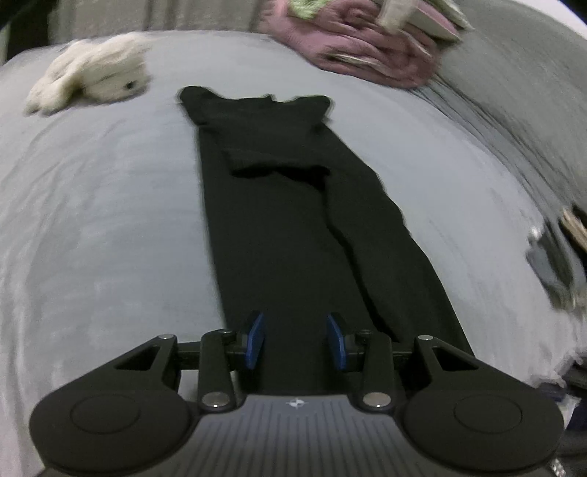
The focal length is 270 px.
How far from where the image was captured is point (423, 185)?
378mm

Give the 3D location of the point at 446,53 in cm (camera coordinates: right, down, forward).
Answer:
(60.7, -80.2, 74.5)

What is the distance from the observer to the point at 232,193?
0.811ft

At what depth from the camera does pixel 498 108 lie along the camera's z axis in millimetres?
619

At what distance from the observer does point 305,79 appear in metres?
0.585

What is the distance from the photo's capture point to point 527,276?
1.054ft

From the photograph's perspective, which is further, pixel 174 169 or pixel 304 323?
pixel 174 169

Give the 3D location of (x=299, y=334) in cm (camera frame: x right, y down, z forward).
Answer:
(0.3, 5.5, 17.8)

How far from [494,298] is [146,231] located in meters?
0.382

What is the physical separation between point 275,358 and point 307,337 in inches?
1.07

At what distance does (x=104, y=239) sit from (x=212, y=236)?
0.095 meters

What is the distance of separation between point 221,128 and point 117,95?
240 mm

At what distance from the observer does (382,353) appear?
0.083 m

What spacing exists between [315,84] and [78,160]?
550 mm

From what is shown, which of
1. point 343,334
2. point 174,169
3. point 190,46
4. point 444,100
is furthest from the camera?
point 444,100

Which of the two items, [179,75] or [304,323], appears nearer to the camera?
[304,323]

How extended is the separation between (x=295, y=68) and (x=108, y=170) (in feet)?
2.102

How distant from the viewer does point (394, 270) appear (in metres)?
0.242

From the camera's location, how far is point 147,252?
19.0cm

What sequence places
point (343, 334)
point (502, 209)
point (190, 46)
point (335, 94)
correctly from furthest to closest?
point (190, 46)
point (335, 94)
point (502, 209)
point (343, 334)

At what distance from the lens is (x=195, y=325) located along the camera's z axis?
168 mm

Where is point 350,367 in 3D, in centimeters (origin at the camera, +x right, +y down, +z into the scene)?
(2.1, 4.4, 9.7)
